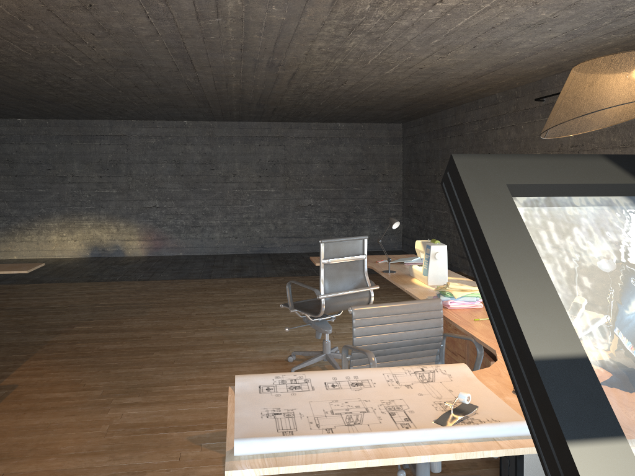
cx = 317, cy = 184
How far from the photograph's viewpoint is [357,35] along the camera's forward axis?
4.11 m

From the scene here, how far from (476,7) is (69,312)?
5.02 meters

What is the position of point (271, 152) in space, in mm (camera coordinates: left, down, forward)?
(912, -633, 10802)

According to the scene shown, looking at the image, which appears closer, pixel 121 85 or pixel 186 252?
pixel 121 85

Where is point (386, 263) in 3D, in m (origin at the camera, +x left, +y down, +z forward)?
(-0.56, 0.65, 4.48)

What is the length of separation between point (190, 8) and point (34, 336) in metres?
3.42

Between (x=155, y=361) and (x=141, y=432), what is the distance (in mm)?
1223

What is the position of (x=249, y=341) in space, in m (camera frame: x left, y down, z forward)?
(0.60, 1.38, 4.80)

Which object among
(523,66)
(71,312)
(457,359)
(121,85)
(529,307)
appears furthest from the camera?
(121,85)

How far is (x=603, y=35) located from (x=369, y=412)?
367 cm

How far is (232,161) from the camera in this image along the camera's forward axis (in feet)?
35.1

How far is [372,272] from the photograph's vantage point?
868cm

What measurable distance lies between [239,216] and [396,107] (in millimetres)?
3989

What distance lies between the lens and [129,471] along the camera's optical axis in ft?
8.84

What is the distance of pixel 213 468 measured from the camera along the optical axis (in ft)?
8.95

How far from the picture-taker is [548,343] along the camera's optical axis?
0.63 ft

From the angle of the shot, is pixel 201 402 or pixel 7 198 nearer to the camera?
pixel 201 402

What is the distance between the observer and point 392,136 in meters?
11.2

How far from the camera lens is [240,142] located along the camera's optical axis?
35.2 ft

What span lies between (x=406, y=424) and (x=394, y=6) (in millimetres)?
2589

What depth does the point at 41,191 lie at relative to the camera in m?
10.2

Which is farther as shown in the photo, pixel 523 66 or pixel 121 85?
pixel 121 85

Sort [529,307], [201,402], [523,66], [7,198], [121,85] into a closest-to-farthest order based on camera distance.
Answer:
[529,307] → [201,402] → [523,66] → [121,85] → [7,198]
